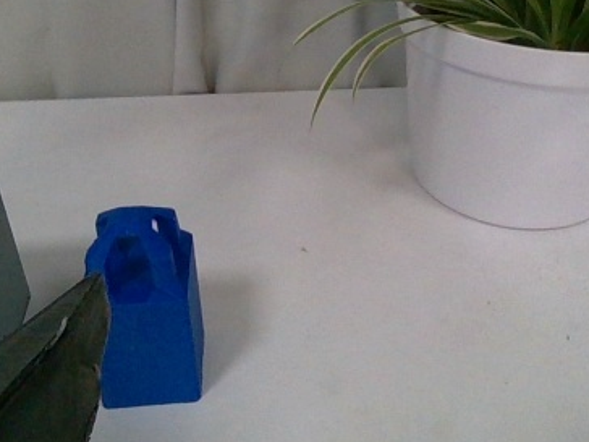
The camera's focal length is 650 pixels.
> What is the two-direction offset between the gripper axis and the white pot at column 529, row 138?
right: 4.7in, down: 4.5in
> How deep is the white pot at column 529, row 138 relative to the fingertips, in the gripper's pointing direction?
9.8in
